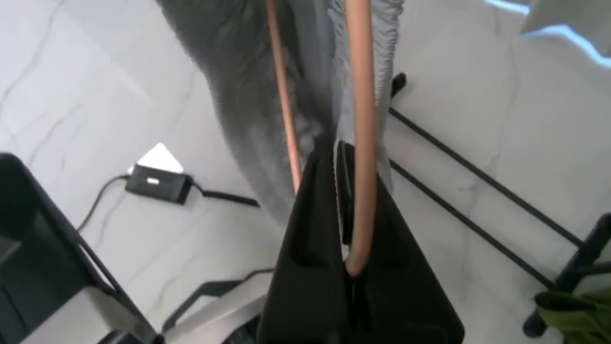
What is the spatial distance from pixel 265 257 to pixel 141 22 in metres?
1.116

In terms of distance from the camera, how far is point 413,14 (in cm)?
129.6

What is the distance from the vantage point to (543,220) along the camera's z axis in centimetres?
98.3

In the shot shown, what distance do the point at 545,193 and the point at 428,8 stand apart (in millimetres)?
759

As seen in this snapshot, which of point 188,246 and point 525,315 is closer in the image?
point 525,315

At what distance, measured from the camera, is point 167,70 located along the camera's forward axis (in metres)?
1.370

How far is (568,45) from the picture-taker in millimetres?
1162

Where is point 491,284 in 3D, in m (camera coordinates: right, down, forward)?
(0.496, 0.301, 0.954)

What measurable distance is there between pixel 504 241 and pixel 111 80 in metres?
1.485

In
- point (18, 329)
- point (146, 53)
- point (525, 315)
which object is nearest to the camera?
point (18, 329)

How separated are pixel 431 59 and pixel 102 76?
1257mm

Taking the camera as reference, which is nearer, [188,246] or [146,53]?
[188,246]

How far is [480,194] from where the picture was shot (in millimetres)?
1040

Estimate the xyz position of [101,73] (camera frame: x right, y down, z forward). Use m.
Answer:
(-0.817, -0.394, 1.405)

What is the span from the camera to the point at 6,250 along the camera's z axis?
0.352 m

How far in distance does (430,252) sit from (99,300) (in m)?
0.869

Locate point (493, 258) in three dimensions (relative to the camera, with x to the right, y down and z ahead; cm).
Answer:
(51.3, 23.5, 97.4)

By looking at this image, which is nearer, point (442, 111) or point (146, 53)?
point (442, 111)

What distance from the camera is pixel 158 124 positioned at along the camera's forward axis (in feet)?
4.240

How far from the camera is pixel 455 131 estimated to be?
111.8 centimetres

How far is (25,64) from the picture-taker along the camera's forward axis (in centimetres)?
147.5

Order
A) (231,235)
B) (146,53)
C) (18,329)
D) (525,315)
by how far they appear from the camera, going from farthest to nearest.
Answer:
(146,53), (231,235), (525,315), (18,329)

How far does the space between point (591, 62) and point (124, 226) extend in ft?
5.304
